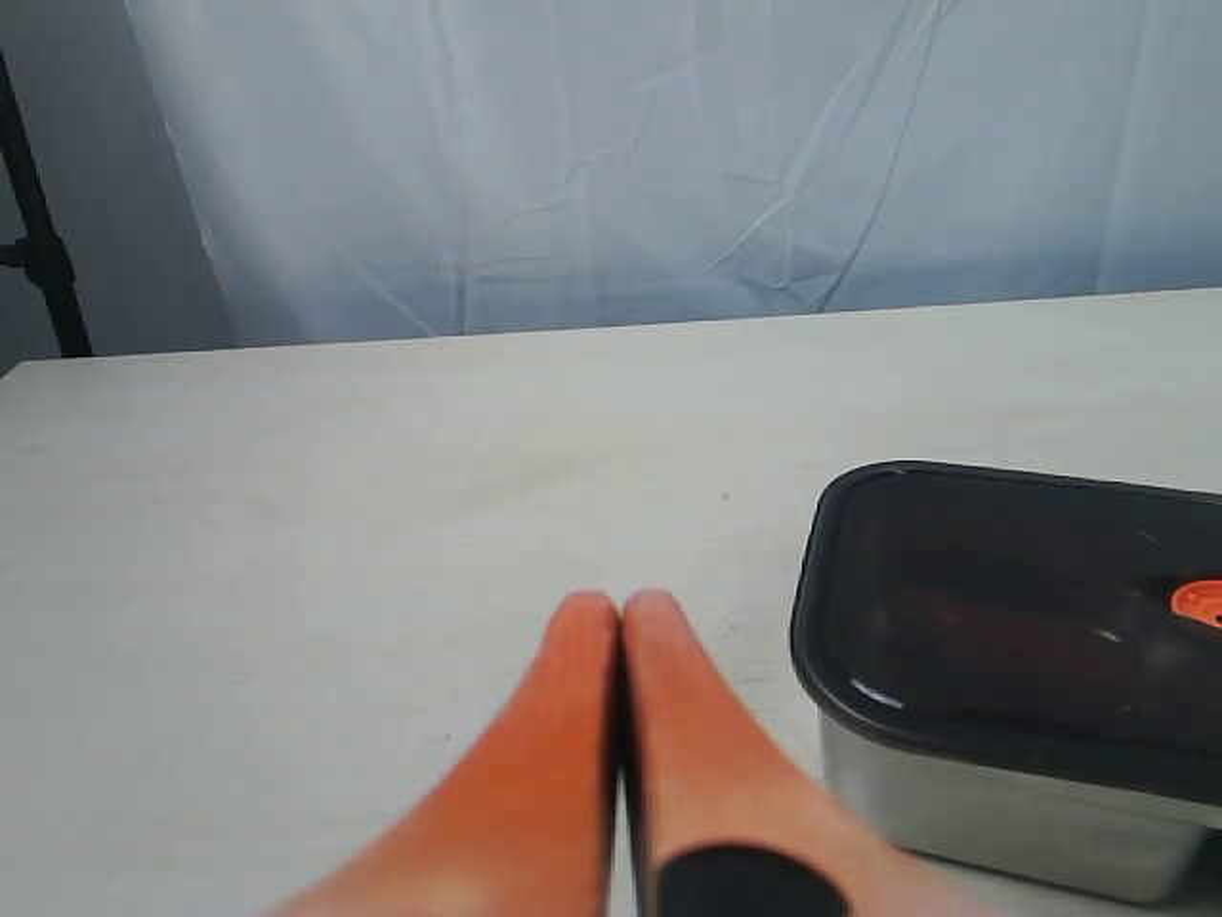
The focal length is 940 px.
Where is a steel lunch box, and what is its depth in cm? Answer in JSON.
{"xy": [993, 812], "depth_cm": 28.9}
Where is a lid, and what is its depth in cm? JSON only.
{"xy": [993, 526], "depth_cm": 33.5}
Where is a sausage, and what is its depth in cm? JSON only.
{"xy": [1012, 640], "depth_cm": 28.6}
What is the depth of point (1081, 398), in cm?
56.2
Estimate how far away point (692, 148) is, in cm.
68.8
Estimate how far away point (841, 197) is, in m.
0.70
